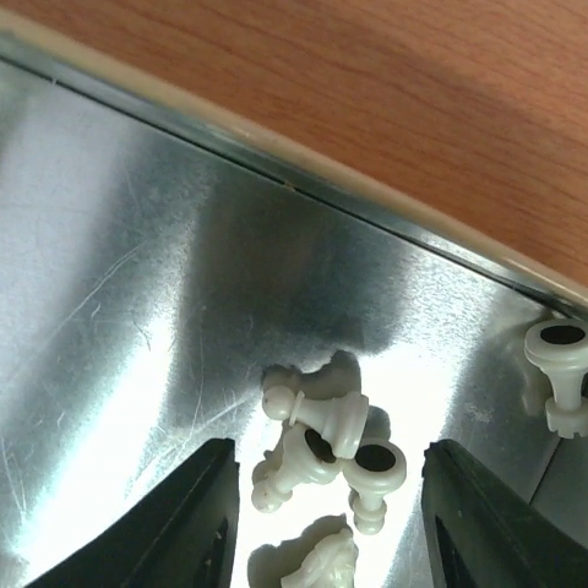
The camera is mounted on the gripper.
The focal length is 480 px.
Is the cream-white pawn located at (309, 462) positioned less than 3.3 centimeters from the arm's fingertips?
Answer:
Yes
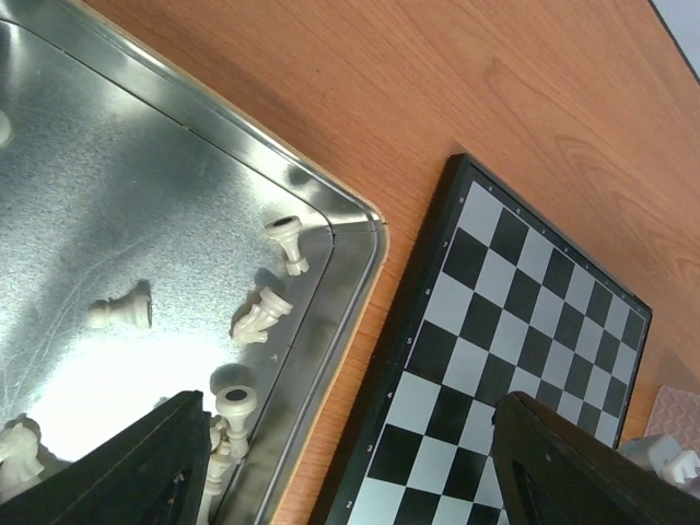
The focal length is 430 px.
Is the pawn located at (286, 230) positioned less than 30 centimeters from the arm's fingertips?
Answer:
Yes
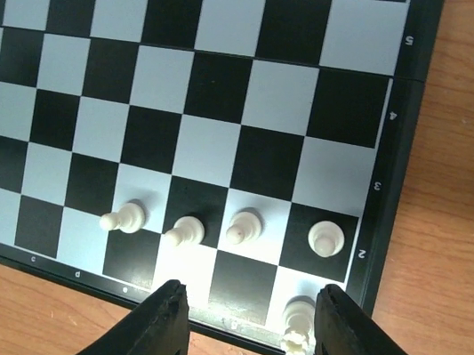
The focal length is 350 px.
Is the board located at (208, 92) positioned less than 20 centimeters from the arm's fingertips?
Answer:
Yes
